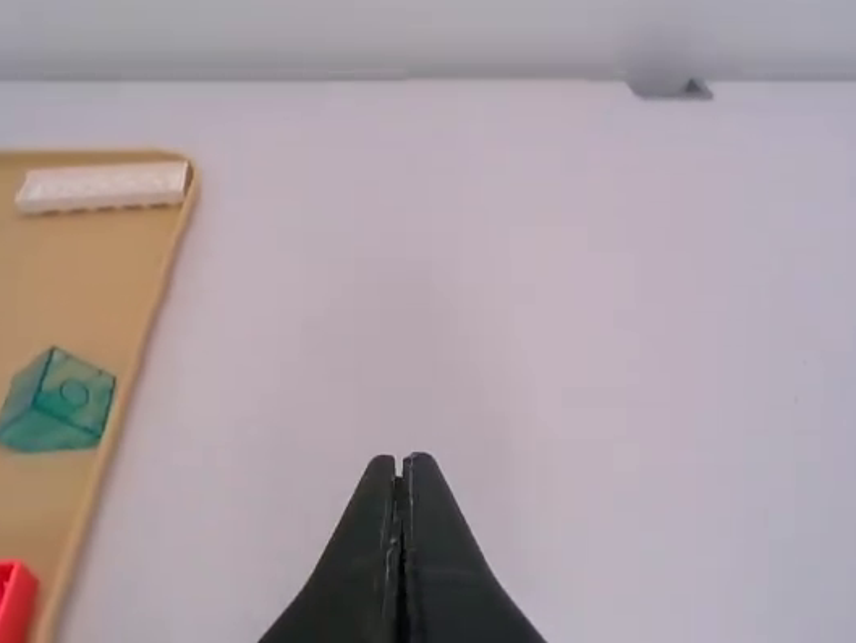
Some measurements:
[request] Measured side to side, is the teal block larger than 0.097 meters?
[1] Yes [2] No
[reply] 2
